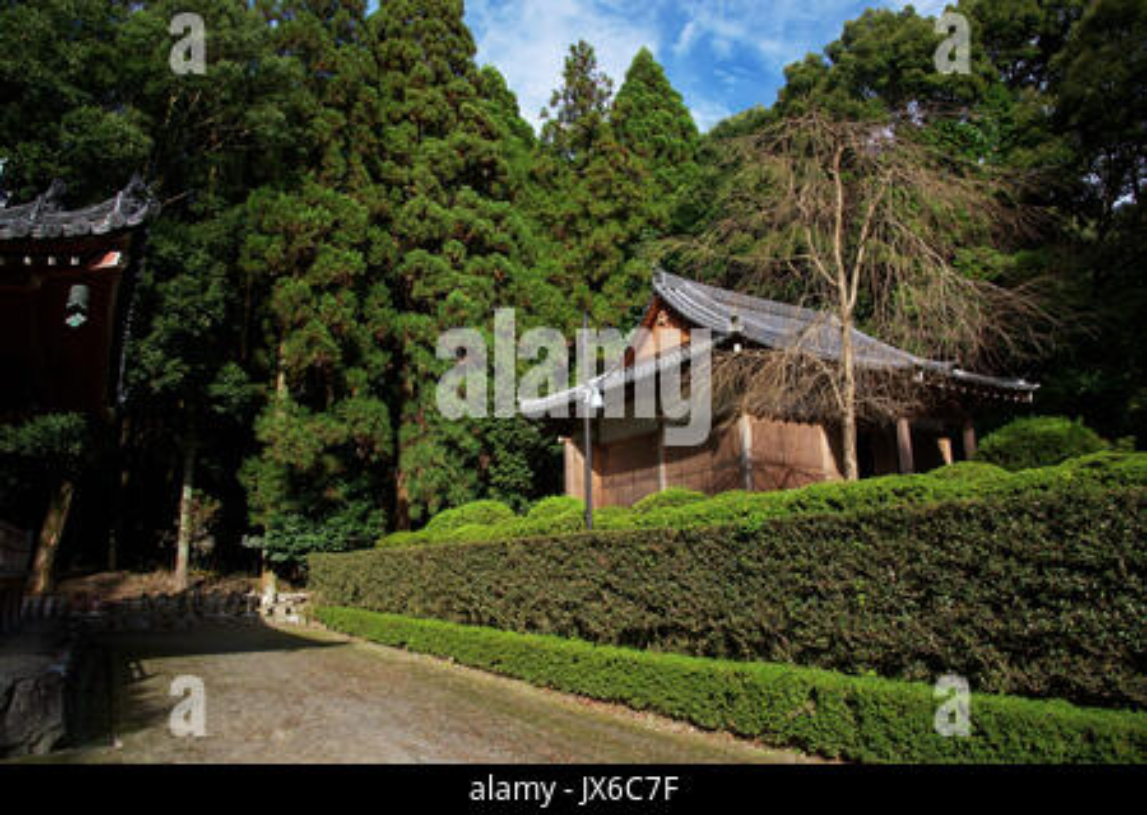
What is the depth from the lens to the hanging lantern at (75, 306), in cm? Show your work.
Edges: (78, 283), (75, 328)
Physical size across the line of sight ≈ 34.7 cm
Size in pixels = √((78 - 75)² + (328 - 283)²) = 45 px
Focal length ≈ 710 px
Distance from the camera = focal length × physical size / size in pixels = 710 × 34.7 / 45 = 547.5 cm
